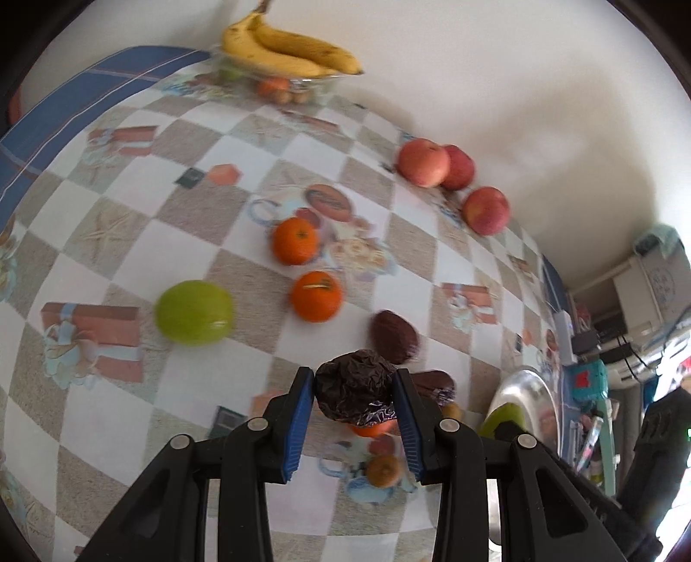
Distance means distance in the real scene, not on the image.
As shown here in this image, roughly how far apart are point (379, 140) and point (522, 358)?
39.2cm

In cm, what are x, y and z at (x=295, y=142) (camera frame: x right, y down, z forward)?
(-6.1, -18.3, 25.5)

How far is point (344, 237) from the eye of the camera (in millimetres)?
239

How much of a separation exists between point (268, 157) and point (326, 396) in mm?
235

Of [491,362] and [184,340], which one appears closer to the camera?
[184,340]

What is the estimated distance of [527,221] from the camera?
1.635 feet

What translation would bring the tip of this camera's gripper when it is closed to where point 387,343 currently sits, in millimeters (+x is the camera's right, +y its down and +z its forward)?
(29, -5, 68)

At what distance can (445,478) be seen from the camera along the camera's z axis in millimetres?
63

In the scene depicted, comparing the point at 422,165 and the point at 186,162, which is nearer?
the point at 186,162

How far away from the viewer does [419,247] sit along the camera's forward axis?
0.281m

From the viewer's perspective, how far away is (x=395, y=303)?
241mm

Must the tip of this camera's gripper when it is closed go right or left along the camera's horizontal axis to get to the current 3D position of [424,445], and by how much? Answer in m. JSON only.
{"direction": "right", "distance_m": 0.024}

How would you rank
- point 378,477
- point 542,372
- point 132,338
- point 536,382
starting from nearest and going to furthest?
point 132,338 < point 378,477 < point 536,382 < point 542,372

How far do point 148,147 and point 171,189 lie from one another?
7.1 cm

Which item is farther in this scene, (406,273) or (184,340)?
(406,273)

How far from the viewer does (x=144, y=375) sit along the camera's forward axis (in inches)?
4.90

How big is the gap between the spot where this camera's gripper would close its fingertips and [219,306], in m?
0.081

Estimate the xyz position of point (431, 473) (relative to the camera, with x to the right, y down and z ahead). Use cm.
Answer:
(2.4, 5.0, 6.4)

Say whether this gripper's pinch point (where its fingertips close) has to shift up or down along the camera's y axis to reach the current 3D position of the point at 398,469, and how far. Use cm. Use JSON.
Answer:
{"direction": "down", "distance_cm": 8.2}

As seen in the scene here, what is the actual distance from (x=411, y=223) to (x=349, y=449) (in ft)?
0.784

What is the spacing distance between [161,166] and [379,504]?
34.1 centimetres

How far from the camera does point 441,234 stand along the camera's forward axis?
309 millimetres

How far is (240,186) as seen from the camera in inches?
8.06

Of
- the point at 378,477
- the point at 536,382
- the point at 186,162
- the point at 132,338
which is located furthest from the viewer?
the point at 536,382

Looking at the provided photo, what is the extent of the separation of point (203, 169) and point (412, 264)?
8.96 inches

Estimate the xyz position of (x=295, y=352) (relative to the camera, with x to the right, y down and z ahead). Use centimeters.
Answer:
(-3.8, 3.4, 18.2)

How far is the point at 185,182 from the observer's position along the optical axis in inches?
7.09
